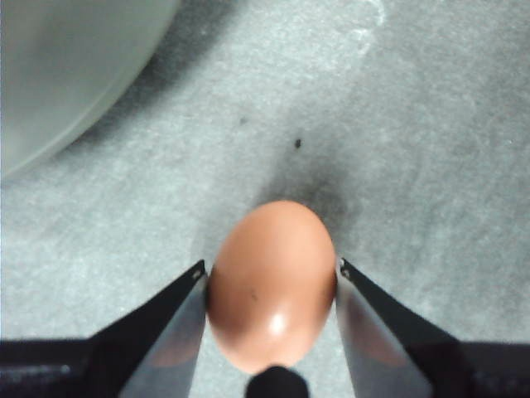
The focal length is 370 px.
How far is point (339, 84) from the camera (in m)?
0.148
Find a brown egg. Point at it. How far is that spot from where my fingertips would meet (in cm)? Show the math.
Where the fingertips would meet: pixel (271, 269), depth ≈ 13.4 cm
Brown egg: pixel (271, 285), depth ≈ 10.8 cm
Ahead = object depth - fingertip depth = 10.8 - 13.4 = -2.6 cm
Right of the fingertips ≈ 0.0 cm
Down from the fingertips ≈ -0.1 cm
Total distance = √(ahead² + right² + down²) = √((-2.6)² + 0.0² + (-0.1)²) = 2.6 cm
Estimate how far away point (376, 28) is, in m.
0.146
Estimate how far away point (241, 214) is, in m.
0.154
